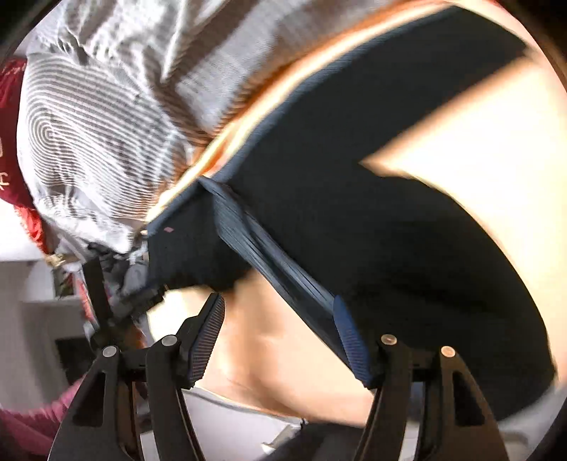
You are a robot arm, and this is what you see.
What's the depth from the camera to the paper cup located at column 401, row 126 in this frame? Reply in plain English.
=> The camera can't see the paper cup from here.
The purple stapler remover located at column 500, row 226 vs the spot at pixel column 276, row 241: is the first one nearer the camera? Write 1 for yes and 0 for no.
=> I can't answer that: there isn't a purple stapler remover in the photo.
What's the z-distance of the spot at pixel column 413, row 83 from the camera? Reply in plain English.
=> Roughly 128 mm.
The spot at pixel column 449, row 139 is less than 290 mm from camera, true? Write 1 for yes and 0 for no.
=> 1
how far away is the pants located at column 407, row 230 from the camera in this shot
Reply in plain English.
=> About 146 mm from the camera.
